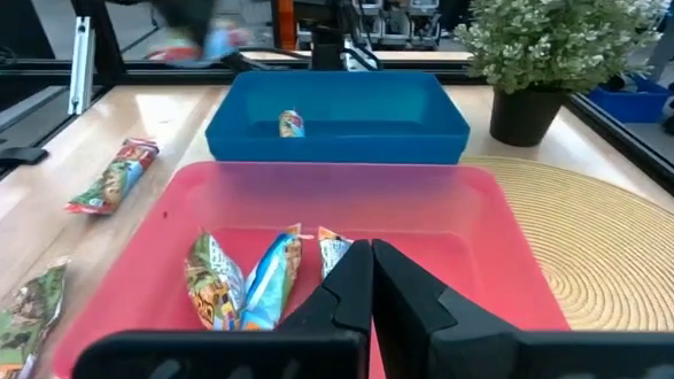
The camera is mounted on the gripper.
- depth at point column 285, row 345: 3.4 cm
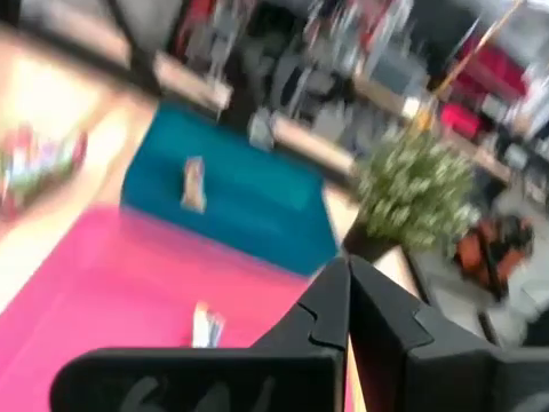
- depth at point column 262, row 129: 67.6 cm
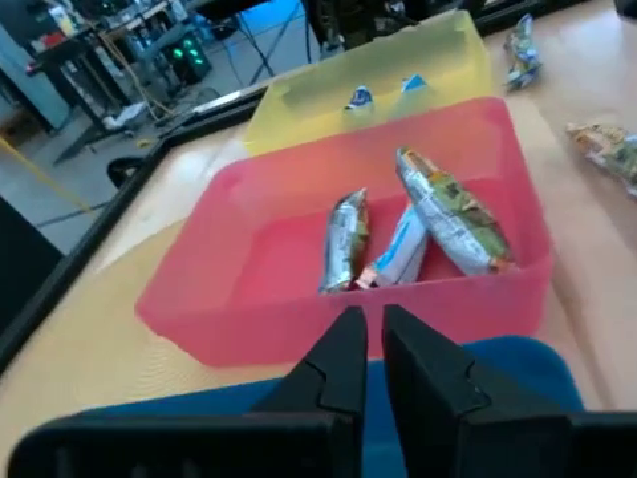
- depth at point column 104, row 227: 59.9 cm
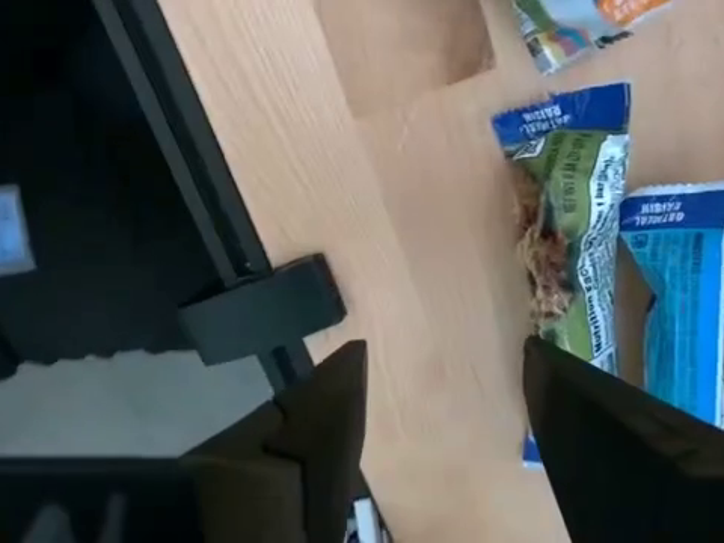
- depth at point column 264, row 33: 14.9 cm
